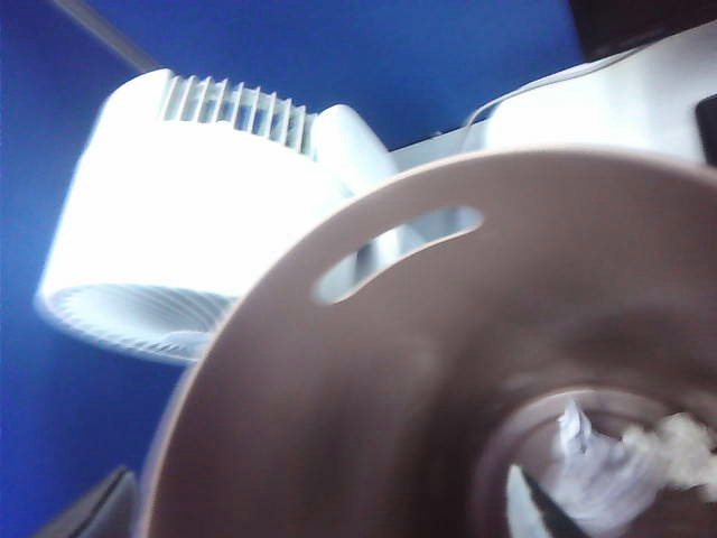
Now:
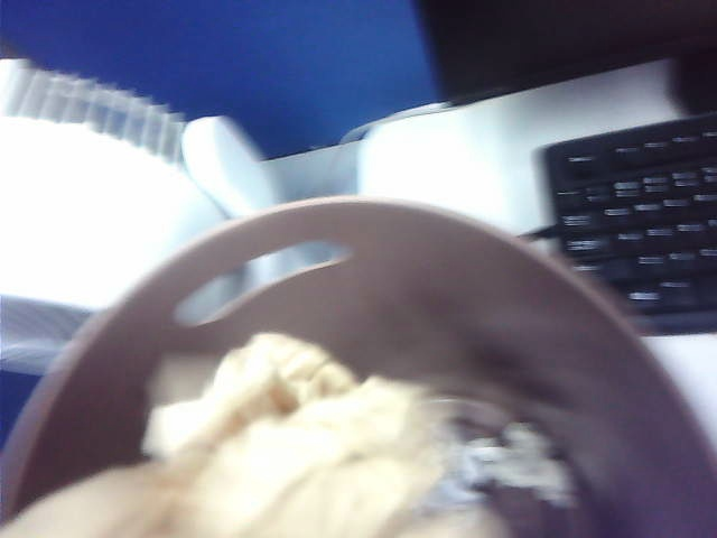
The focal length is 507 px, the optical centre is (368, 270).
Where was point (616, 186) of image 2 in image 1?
out of view
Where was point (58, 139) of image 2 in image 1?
[206, 139]
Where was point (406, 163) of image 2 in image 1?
[536, 136]
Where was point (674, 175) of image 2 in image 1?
out of view
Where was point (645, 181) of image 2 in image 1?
out of view
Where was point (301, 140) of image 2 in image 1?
[423, 127]
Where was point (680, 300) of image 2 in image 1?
out of view
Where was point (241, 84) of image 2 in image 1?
[363, 77]
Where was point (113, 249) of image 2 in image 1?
[257, 236]
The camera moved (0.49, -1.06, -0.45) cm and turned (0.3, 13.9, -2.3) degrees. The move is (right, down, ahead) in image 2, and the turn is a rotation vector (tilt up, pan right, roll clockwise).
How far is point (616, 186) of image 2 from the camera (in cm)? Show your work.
Match in image 1: out of view, so can't triangulate
Depth ≈ 36.4 cm
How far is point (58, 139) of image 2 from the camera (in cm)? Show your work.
Match in image 1: (206, 139)
Lens distortion: small
With the camera's turn undone = (206, 139) rotated by (-0.3, -13.9, 2.3) degrees = (63, 117)
Disparity in y = 117 − 139 = -22 px
Pixels from centre = 117 − 270 = -153 px
Depth = (focal length × move down − pixels from centre × move ahead) ÷ disparity = (507 × (-1.06) − (-153) × (-0.45)) ÷ (-22) = (-537.42 − 68.85) ÷ (-22) = -606.27 ÷ (-22) = 27.6 cm
